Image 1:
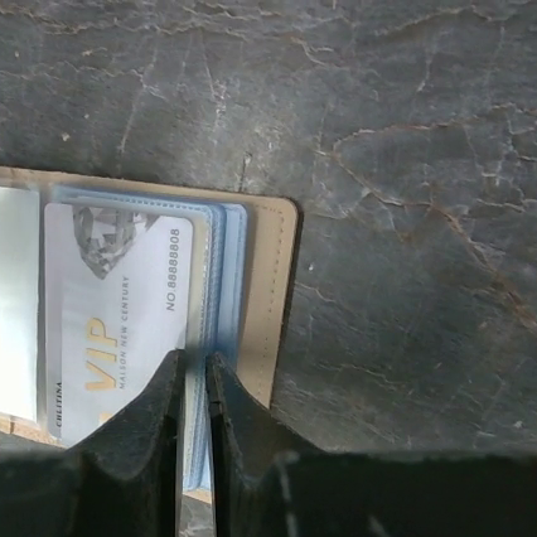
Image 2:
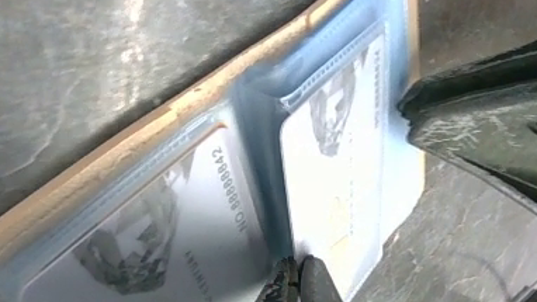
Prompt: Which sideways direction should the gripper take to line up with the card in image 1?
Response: Left

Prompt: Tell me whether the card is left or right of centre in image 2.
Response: Left

